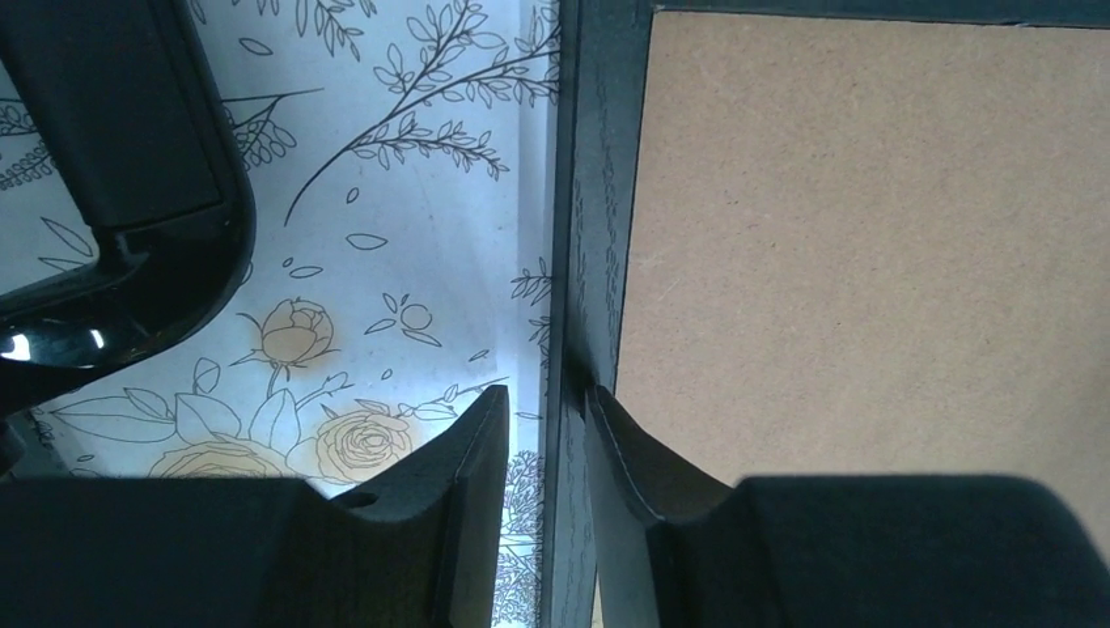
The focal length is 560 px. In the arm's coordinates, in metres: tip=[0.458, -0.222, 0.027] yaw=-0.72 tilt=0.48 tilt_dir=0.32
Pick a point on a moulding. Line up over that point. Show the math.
Moulding: at (596, 196)
Going straight down, the gripper lands at: (538, 365)
Error right in the picture ≈ 0.015 m
Error up in the picture ≈ 0.049 m
Picture right, in the arm's axes = (cos(yaw), sin(yaw)) = (cos(-0.72), sin(-0.72)) = (0.752, -0.659)
Picture up, in the arm's axes = (-sin(yaw), cos(yaw)) = (0.659, 0.752)
Move = error right * picture right + error up * picture up = 0.015 * (0.752, -0.659) + 0.049 * (0.659, 0.752) = (0.044, 0.027) m
Goal = tip + move = (0.458, -0.222) + (0.044, 0.027) = (0.502, -0.195) m
Length of the move = sqrt(0.044^2 + 0.027^2) = 0.052 m
Lined up already (within 0.02 m)? 0.052 >= 0.02, so no
